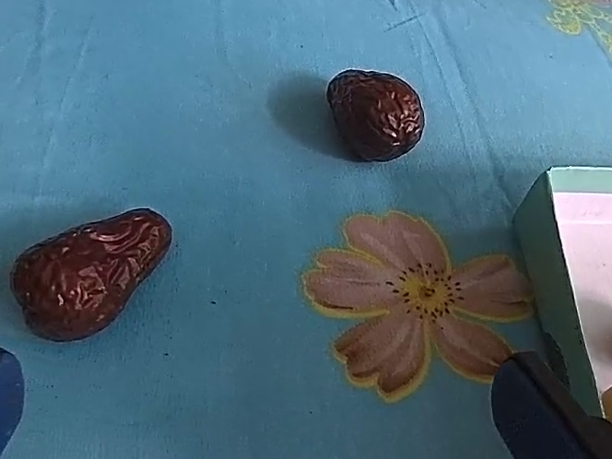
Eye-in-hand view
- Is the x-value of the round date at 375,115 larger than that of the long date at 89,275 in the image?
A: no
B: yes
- B
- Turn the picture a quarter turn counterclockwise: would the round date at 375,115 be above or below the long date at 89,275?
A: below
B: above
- B
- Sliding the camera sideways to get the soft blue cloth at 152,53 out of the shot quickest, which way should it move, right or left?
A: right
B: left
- A
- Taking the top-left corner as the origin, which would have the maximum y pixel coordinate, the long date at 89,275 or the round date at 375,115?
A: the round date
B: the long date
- B
